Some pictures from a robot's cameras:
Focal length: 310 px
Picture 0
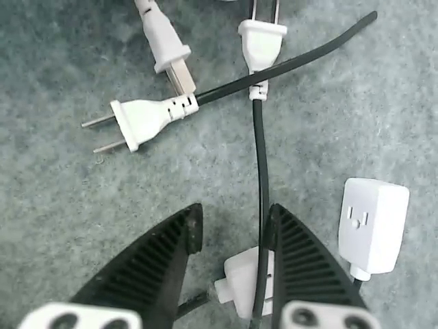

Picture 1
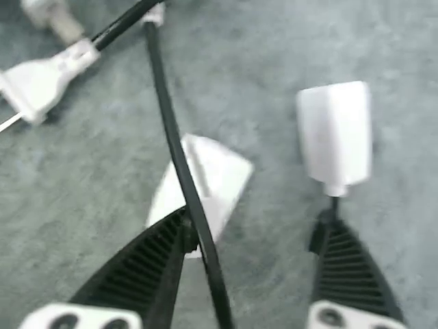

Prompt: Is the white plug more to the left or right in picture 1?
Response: right

